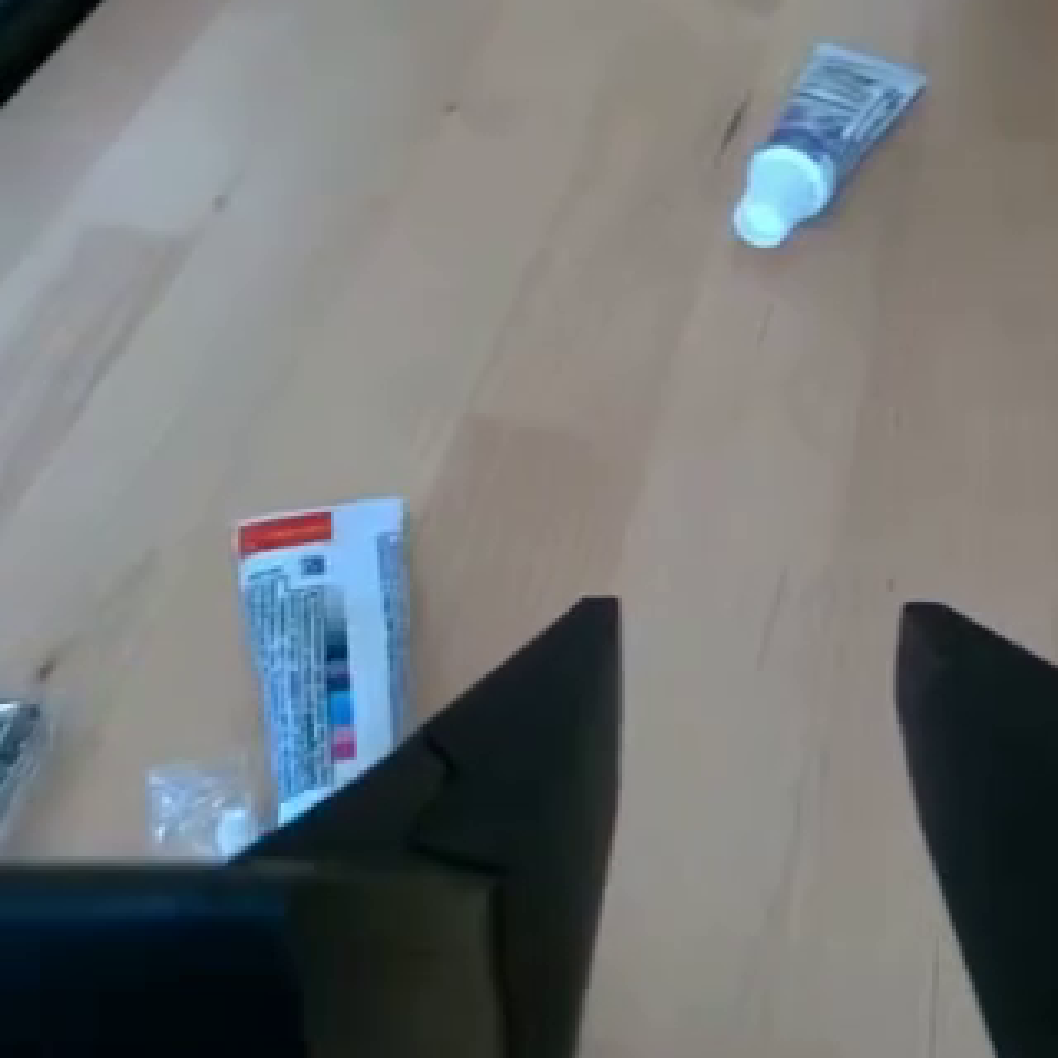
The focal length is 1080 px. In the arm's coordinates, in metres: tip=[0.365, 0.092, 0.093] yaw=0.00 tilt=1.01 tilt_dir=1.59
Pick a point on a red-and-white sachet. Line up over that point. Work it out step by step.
Red-and-white sachet: at (322, 672)
Spot straight below the gripper: (740, 927)
Error right in the image ~ -0.081 m
Error up in the image ~ 0.044 m
Image right, in the arm's axes = (cos(yaw), sin(yaw)) = (cos(0.00), sin(0.00)) = (1.000, 0.000)
Image up, in the arm's axes = (-sin(yaw), cos(yaw)) = (0.000, 1.000)
Move = error right * image right + error up * image up = -0.081 * (1.000, 0.000) + 0.044 * (0.000, 1.000) = (-0.081, 0.044) m
Goal = tip + move = (0.365, 0.092) + (-0.081, 0.044) = (0.284, 0.136) m
Length of the move = sqrt((-0.081)**2 + 0.044**2) = 0.092 m
Already lined up (within 0.02 m)? 0.092 >= 0.02, so no
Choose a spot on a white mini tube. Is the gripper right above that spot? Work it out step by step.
White mini tube: at (814, 133)
Spot straight below the gripper: (740, 927)
Error right in the image ~ 0.028 m
Error up in the image ~ 0.203 m
Image right, in the arm's axes = (cos(yaw), sin(yaw)) = (cos(0.00), sin(0.00)) = (1.000, 0.000)
Image up, in the arm's axes = (-sin(yaw), cos(yaw)) = (0.000, 1.000)
Move = error right * image right + error up * image up = 0.028 * (1.000, 0.000) + 0.203 * (0.000, 1.000) = (0.028, 0.203) m
Goal = tip + move = (0.365, 0.092) + (0.028, 0.203) = (0.393, 0.295) m
Length of the move = sqrt(0.028**2 + 0.203**2) = 0.205 m
Lined up (within 0.02 m)? 0.205 >= 0.02, so no
